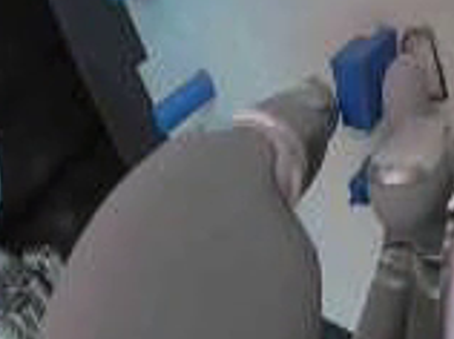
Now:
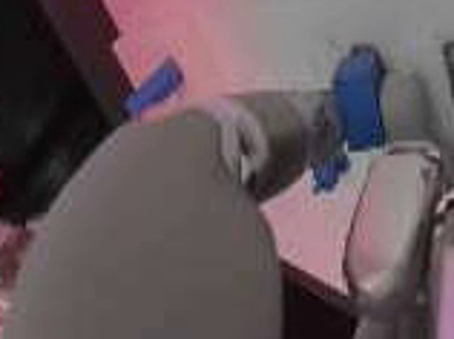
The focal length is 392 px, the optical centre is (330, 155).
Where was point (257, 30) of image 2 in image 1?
[298, 32]
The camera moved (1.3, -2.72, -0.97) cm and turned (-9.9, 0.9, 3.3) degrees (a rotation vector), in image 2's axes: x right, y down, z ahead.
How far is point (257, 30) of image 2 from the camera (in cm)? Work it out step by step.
Match in image 1: (298, 32)
Lens distortion: too large to triangulate
Depth ≈ 17.3 cm
